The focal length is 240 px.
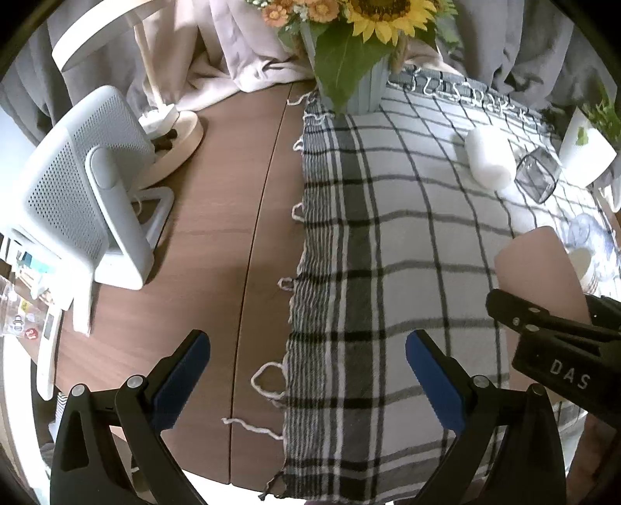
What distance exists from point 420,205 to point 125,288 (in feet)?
1.14

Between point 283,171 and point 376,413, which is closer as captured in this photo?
point 376,413

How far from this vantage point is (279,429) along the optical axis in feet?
0.52

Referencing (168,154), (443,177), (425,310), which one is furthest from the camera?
(168,154)

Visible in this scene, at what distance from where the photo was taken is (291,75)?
376mm

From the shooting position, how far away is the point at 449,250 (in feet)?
0.67

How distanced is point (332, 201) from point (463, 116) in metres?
0.34

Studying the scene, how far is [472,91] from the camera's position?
1.004 feet

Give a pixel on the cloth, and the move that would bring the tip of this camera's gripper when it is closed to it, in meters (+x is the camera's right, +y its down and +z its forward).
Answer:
(388, 233), offset (0.076, -0.063, 0.085)

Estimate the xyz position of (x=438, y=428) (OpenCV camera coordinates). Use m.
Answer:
(0.107, 0.136, 0.140)

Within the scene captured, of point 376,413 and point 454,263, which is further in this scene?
point 454,263

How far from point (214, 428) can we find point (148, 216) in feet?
0.84

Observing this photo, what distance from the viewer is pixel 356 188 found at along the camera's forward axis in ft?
0.79

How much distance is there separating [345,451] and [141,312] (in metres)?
0.24

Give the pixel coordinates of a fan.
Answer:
(78, 202)

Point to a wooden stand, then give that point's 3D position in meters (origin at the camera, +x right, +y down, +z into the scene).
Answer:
[174,131], at (-0.205, -0.202, 0.283)

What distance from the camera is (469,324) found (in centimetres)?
17.3

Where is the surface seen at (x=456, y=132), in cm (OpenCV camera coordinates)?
(23.9, -21.2, 28.6)

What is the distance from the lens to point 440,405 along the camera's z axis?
0.07m

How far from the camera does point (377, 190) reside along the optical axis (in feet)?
0.78
